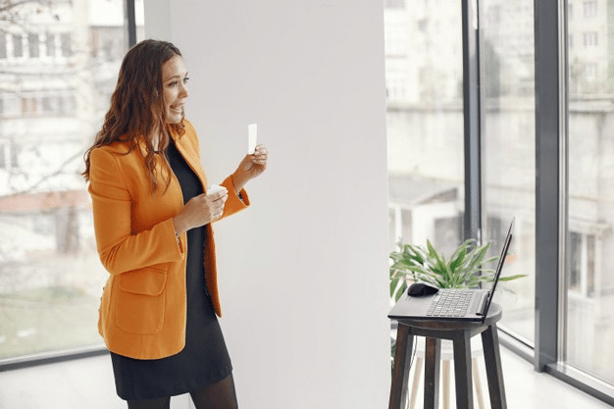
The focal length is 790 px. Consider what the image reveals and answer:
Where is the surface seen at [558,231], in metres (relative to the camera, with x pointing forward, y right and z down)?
(3.83, 1.22, 0.13)

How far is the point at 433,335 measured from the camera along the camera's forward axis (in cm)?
233

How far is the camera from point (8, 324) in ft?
12.0

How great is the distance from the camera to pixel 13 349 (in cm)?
369

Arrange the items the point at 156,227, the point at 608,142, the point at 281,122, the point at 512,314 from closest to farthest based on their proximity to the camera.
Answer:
the point at 156,227, the point at 281,122, the point at 608,142, the point at 512,314

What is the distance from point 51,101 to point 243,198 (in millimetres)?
1522

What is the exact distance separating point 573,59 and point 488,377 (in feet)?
6.12

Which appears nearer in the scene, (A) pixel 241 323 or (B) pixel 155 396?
(B) pixel 155 396

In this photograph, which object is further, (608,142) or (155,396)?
(608,142)

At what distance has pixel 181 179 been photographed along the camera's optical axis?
235cm

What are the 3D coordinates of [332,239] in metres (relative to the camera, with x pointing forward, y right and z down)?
(3.01, 0.10, 0.13)

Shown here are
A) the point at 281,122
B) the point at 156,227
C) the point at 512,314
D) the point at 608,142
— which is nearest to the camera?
the point at 156,227

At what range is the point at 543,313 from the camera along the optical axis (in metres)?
3.88

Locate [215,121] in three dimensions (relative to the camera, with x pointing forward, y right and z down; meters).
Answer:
(2.78, -0.32, -0.29)

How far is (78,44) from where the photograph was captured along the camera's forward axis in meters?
3.67

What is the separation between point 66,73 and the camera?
12.0 feet

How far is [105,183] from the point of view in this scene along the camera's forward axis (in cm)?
219

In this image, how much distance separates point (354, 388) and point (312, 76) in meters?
1.23

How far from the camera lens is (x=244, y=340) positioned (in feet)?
9.56

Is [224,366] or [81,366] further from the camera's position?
[81,366]

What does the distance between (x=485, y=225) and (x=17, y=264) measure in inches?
98.0

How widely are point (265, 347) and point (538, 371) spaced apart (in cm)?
171

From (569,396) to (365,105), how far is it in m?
1.72
